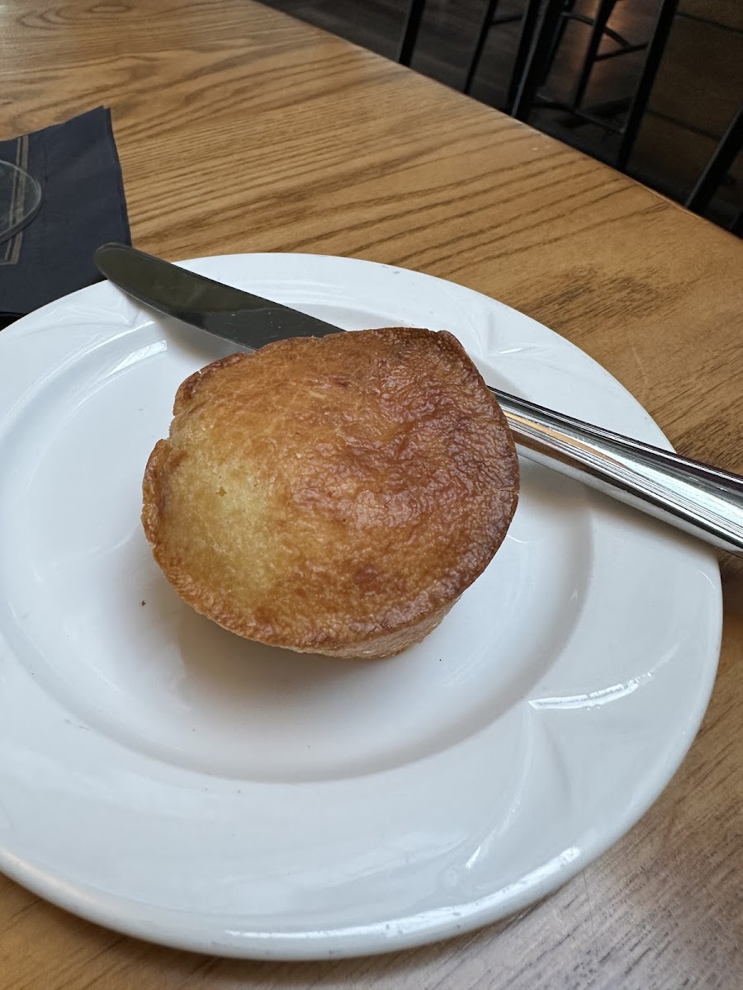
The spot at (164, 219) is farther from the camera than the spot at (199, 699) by 12.6 cm.
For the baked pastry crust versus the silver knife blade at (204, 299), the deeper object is the silver knife blade.
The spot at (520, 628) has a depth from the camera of 25.2 cm.
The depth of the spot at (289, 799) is 21.1 cm.
